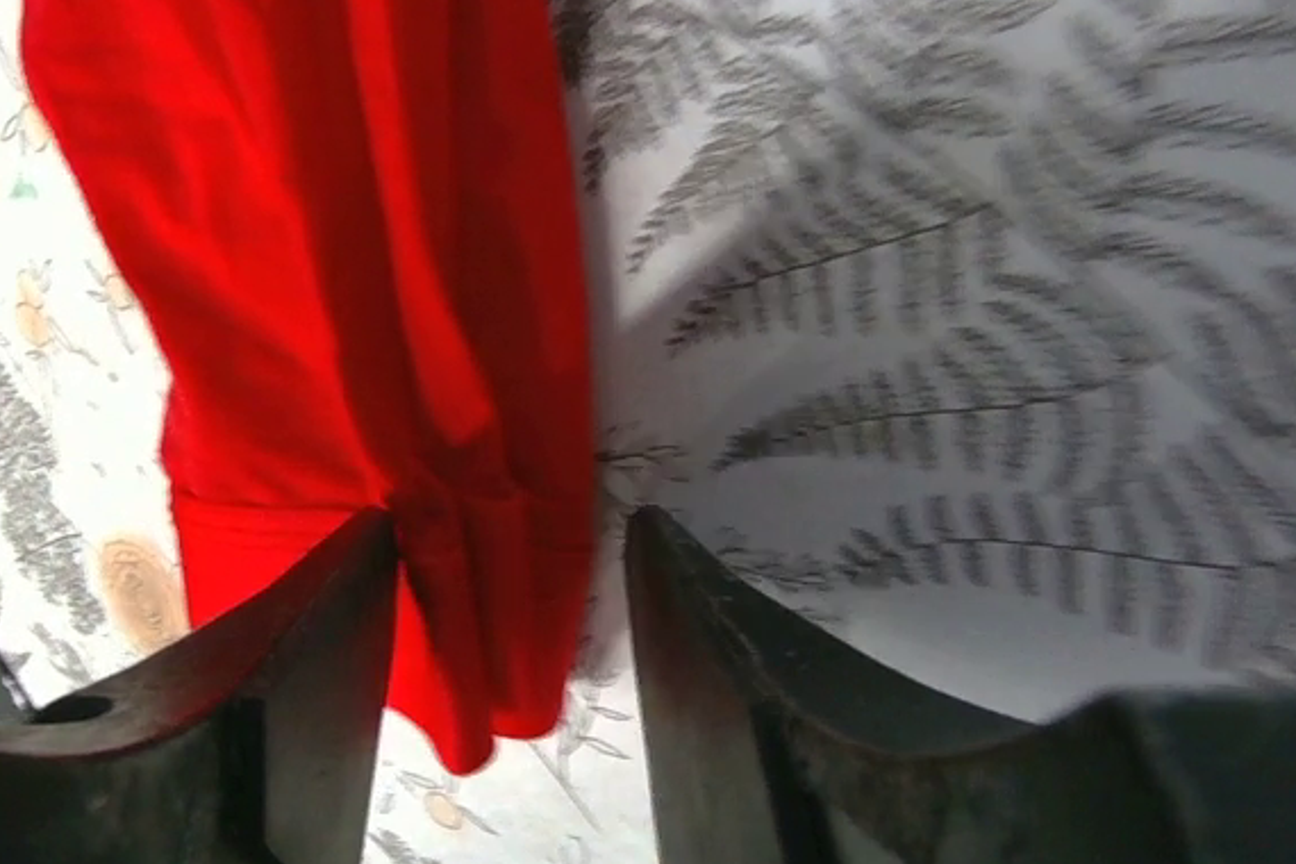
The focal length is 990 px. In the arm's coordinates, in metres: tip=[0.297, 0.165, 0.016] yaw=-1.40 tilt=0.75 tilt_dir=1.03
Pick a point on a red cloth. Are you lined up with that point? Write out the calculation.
Red cloth: pixel (289, 46)
Spot straight below the gripper: (511, 525)
Error right in the image: about -0.029 m
Error up in the image: about 0.068 m
Image right, in the arm's axes = (cos(yaw), sin(yaw)) = (cos(-1.40), sin(-1.40)) = (0.170, -0.985)
Image up, in the arm's axes = (-sin(yaw), cos(yaw)) = (0.985, 0.170)
Move = error right * image right + error up * image up = -0.029 * (0.170, -0.985) + 0.068 * (0.985, 0.170) = (0.062, 0.040) m
New position = tip + move = (0.297, 0.165) + (0.062, 0.040) = (0.359, 0.205) m
Length of the move = sqrt(0.062^2 + 0.040^2) = 0.074 m
Lined up (within 0.02 m)? 0.074 >= 0.02, so no
